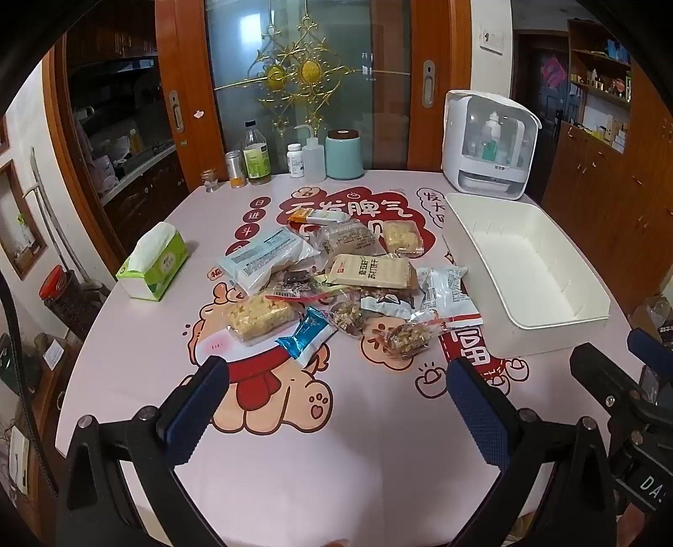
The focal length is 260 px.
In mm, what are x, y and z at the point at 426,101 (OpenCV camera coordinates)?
(282, -563, 610)

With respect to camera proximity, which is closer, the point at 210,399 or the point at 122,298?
the point at 210,399

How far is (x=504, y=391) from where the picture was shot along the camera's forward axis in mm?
260

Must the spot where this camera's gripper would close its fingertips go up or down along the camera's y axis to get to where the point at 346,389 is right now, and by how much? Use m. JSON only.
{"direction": "down", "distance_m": 0.087}

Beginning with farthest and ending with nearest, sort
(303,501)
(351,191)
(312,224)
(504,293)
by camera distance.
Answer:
(351,191), (312,224), (504,293), (303,501)

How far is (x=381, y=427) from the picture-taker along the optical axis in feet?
0.82

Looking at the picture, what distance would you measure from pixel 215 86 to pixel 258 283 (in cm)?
69.2

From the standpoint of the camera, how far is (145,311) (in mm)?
379

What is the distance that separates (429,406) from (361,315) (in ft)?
0.47

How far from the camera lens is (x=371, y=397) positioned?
277 millimetres

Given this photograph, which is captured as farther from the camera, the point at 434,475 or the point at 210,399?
the point at 434,475

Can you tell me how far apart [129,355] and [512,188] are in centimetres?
99.8

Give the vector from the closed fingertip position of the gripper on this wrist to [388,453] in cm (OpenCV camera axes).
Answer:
(5.7, 14.3, 9.7)

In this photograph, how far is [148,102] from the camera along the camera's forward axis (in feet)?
4.56

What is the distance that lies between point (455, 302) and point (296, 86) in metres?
0.73

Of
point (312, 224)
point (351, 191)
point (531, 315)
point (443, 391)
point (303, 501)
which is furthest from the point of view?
point (351, 191)

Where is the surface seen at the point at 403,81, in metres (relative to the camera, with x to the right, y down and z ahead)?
(0.207, -0.615, 0.582)

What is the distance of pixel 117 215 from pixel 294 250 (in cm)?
134.0

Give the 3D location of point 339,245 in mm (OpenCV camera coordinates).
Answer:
(7, -64, 412)

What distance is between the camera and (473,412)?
0.08m

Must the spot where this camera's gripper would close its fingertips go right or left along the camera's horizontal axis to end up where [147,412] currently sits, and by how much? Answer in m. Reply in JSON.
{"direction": "left", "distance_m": 0.064}

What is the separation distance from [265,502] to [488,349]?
0.33 metres

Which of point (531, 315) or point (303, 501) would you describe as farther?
point (531, 315)

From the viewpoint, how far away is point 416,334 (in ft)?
0.98

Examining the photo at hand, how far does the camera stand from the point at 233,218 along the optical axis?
57.9cm

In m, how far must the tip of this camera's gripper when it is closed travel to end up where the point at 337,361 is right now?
0.19

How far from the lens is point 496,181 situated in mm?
589
